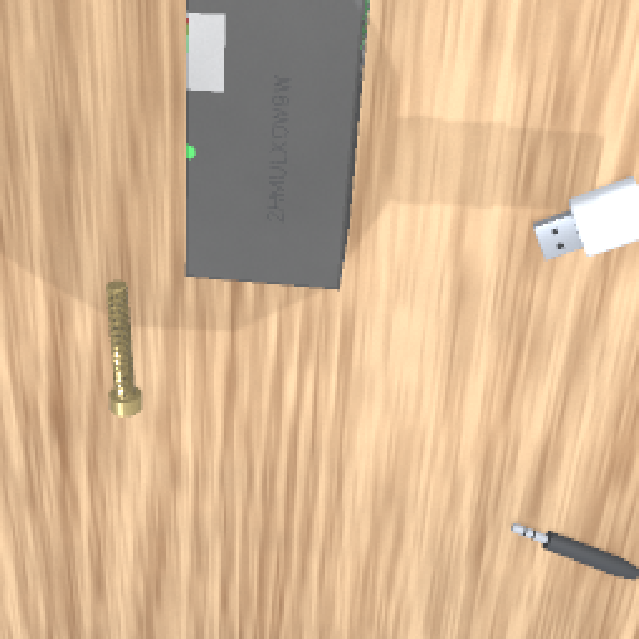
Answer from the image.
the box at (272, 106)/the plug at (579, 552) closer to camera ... The box.
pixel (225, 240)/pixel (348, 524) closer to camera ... Pixel (225, 240).
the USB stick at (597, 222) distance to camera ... 0.341 m.
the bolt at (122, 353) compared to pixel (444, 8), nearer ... Pixel (444, 8).
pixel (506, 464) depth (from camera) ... 0.397 m.
